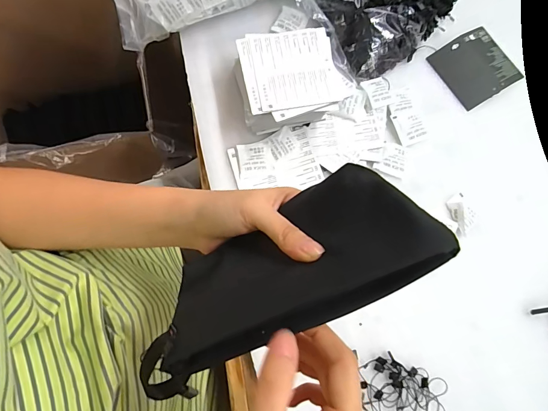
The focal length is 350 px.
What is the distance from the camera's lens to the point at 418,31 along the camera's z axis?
443 millimetres

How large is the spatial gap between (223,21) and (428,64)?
28.1 centimetres

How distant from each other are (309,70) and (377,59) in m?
0.106

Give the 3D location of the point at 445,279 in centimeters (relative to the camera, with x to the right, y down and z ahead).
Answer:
(19.6, 8.5, 39.8)

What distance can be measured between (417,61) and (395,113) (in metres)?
0.091

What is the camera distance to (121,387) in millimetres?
277

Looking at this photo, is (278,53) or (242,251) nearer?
(242,251)

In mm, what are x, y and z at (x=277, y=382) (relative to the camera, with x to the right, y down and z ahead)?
(2, 88, 173)

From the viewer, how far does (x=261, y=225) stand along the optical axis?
23.7 cm

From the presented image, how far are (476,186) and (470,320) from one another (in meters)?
0.157

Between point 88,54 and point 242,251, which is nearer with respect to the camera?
point 242,251

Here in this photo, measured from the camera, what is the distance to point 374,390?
1.159ft

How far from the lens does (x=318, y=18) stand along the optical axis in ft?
1.445

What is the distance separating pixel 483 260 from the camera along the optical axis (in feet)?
1.311

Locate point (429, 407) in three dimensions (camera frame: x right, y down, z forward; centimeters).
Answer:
(15.9, 20.6, 35.5)

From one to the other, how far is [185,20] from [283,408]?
43.9cm

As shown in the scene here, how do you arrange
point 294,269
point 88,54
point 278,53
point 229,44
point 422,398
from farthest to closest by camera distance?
point 88,54
point 229,44
point 278,53
point 422,398
point 294,269

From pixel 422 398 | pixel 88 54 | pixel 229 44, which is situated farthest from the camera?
pixel 88 54

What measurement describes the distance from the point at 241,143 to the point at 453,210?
0.264 meters

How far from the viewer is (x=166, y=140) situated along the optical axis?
60.8cm

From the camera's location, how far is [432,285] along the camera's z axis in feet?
1.298

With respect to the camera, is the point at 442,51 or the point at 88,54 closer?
the point at 442,51

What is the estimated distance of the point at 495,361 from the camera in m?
0.377
